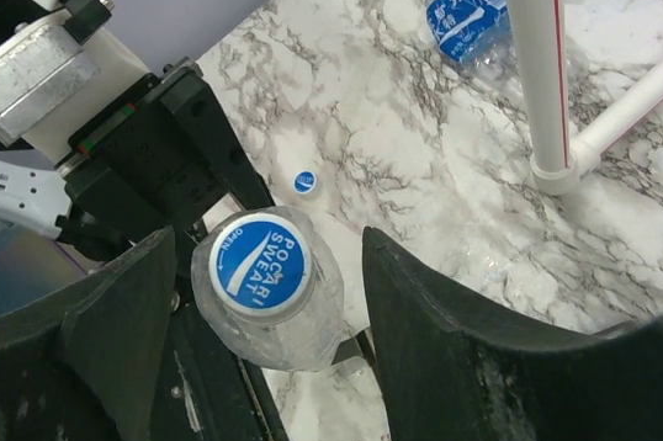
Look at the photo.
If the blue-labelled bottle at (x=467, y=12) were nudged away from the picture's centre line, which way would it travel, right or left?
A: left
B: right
B: right

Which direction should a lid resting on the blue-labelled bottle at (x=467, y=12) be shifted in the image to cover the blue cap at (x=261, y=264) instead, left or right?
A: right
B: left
B: left

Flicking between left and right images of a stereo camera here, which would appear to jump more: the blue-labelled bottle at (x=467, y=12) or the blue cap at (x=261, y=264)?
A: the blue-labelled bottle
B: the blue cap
B: the blue cap

